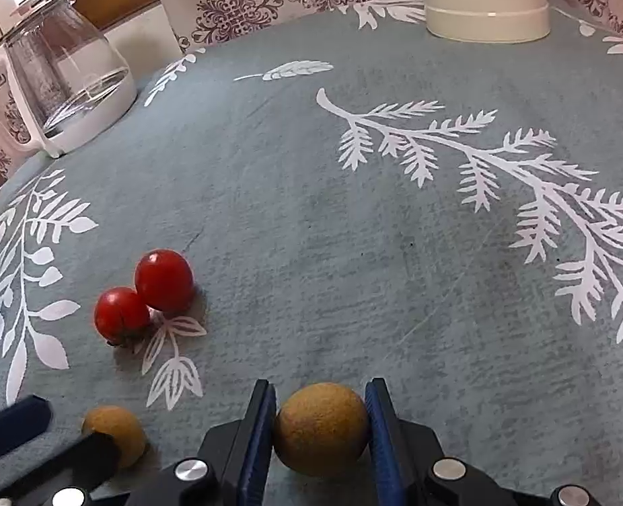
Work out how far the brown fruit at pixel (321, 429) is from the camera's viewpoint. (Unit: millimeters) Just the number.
100
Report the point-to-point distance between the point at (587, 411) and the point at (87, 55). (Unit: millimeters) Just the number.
579
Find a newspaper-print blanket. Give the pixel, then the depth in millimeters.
newspaper-print blanket not found
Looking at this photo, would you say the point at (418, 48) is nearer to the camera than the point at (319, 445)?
no
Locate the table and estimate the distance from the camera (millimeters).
(391, 273), 164 mm
